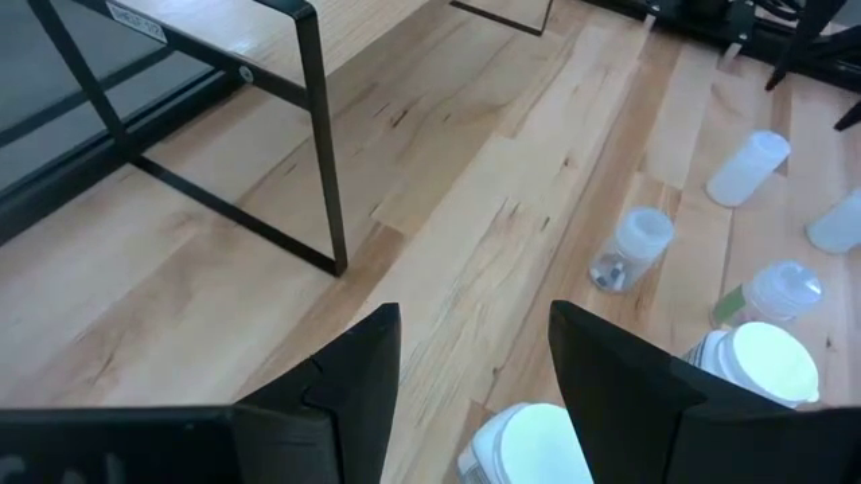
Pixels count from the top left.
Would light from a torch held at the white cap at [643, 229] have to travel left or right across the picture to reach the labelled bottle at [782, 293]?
right

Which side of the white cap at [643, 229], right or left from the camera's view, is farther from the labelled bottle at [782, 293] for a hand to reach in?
left

